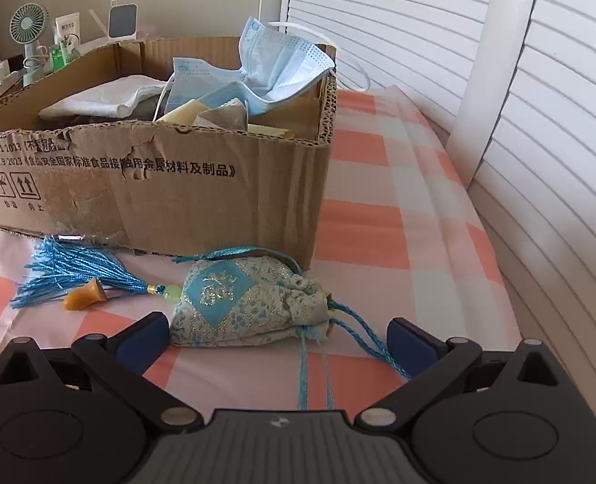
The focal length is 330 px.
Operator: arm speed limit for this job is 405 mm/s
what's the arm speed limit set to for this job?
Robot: 405 mm/s
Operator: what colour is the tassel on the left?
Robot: blue
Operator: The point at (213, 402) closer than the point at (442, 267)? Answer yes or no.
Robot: yes
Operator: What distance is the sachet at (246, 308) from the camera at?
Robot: around 13.8 cm
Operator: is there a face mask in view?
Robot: yes, there is
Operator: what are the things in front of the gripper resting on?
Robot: they're on a surface covered with a pink and white checked cloth.
